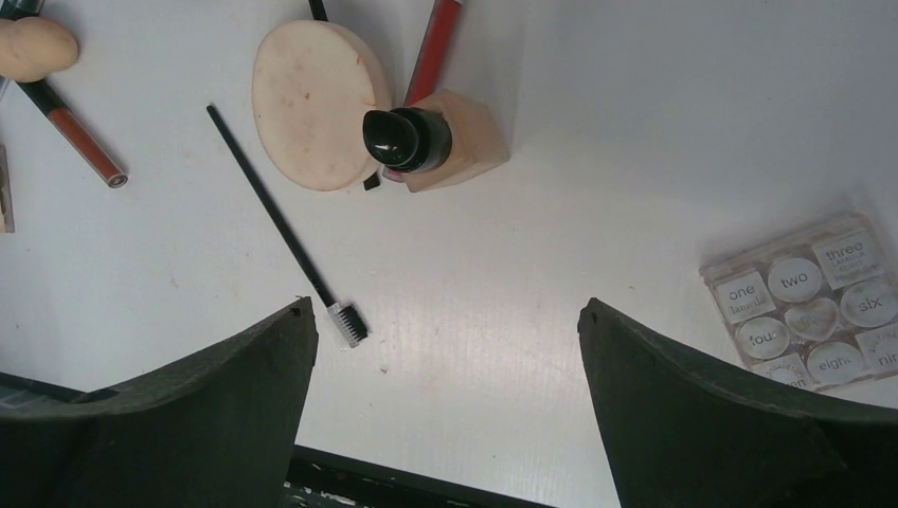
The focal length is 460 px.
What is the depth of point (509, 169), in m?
0.236
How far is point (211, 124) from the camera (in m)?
0.288
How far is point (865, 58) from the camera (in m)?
0.182
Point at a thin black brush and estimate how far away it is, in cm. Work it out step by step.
Pixel: (351, 323)
Opposite edges: (206, 108), (361, 340)
Span in pixels = √((361 − 206)² + (340 − 108)²) = 279 px
True span ≈ 17.5 cm
Distance from the camera = focal length × true span / span in pixels = 460 × 17.5 / 279 = 28.9 cm
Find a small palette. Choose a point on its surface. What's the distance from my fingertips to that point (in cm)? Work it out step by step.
Where the fingertips would meet: pixel (447, 306), depth ≈ 14.9 cm
Small palette: pixel (806, 291), depth ≈ 19.6 cm
Ahead = object depth − fingertip depth = 19.6 − 14.9 = 4.7 cm
Right of the fingertips ≈ 15.5 cm
Down from the fingertips ≈ -0.1 cm
Straight-line distance = √(ahead² + right² + down²) = √(4.7² + 15.5² + (-0.1)²) = 16.2 cm
